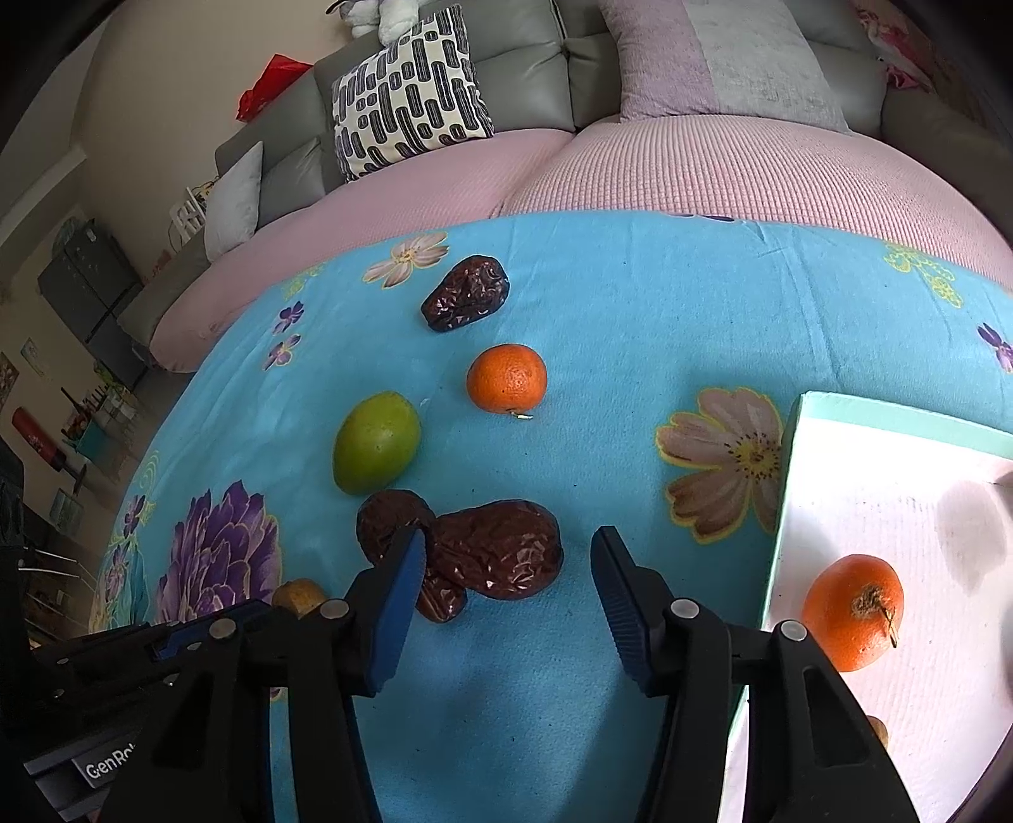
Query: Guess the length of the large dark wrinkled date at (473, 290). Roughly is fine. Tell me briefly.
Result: About 55 mm.
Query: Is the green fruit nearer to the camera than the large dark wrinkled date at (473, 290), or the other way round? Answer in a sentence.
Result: The green fruit is the nearer one.
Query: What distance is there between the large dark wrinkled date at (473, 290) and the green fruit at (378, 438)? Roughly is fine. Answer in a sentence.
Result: That's roughly 102 mm.
